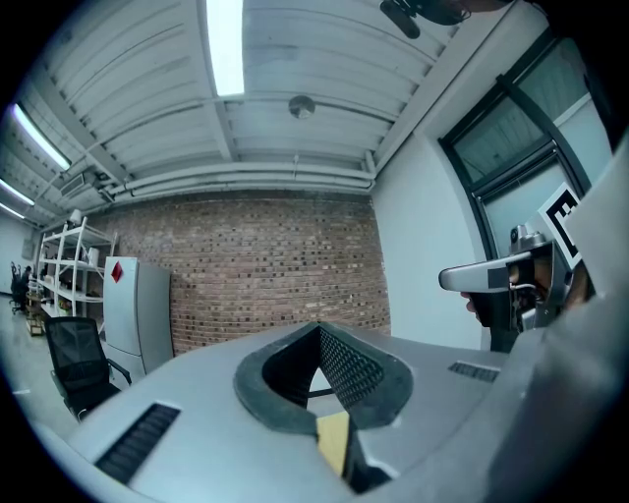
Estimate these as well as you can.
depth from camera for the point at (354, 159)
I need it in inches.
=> 70.1
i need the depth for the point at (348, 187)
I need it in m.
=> 1.807
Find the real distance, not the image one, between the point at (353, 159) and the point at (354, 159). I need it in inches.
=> 0.6
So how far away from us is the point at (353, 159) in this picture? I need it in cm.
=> 178.0
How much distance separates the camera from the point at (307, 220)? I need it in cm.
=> 175.9
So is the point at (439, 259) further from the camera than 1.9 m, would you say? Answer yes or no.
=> No
